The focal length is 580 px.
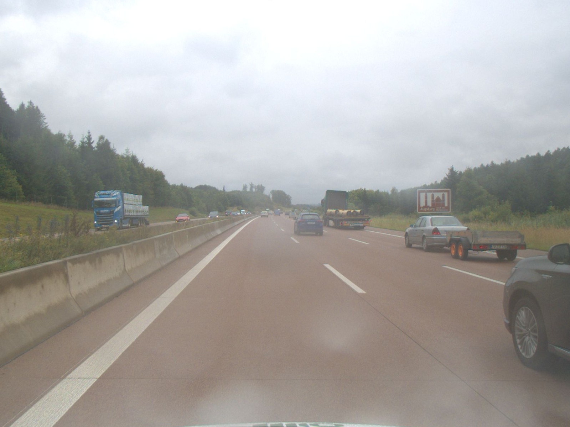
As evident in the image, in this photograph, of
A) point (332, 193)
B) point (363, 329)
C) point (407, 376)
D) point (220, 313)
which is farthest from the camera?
point (332, 193)

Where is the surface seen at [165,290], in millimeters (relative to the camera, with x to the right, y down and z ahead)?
(-2343, 1434, 11225)

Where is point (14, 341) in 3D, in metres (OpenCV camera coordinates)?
(-2.83, 1.29, 5.96)

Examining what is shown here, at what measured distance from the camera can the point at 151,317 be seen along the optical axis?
8.26m

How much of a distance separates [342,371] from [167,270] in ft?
32.2

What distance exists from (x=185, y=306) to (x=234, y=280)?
371 cm

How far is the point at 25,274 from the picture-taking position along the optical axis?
22.0 ft

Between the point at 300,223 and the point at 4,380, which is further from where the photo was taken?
the point at 300,223

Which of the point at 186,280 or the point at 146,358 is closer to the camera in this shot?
the point at 146,358

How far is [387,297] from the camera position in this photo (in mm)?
10630

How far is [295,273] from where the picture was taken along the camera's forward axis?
14.5 m

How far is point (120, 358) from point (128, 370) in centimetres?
51

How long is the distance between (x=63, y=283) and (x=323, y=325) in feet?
12.0

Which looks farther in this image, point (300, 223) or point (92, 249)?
point (300, 223)

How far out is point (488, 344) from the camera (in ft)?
22.6

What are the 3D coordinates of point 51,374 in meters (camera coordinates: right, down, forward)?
(-2.19, 1.44, 5.32)

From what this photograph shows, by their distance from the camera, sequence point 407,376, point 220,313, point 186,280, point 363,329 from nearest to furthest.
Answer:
point 407,376
point 363,329
point 220,313
point 186,280

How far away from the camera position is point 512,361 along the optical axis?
608 cm

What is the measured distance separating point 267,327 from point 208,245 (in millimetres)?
18442

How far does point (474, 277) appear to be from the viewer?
547 inches

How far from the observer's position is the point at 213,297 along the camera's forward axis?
10.2m

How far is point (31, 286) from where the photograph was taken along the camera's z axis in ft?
22.3

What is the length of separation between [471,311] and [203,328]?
4329mm
